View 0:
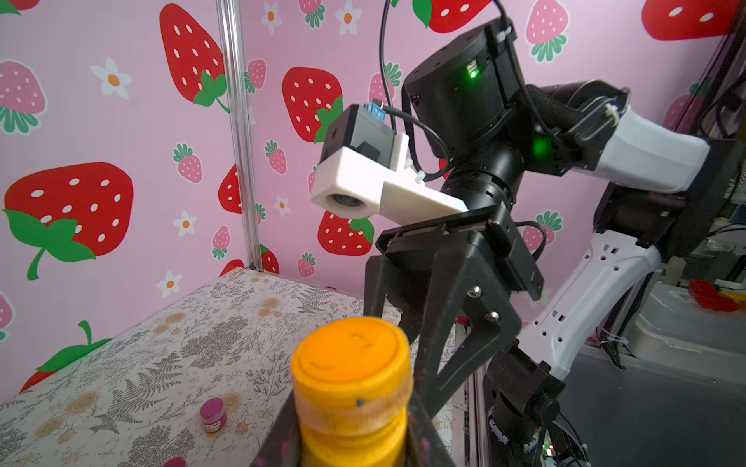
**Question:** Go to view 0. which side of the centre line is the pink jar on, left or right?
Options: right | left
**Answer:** left

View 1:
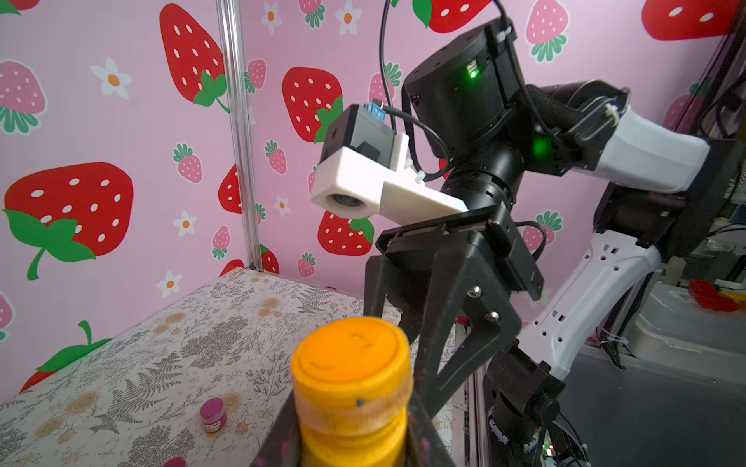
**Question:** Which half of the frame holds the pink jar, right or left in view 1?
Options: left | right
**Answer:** left

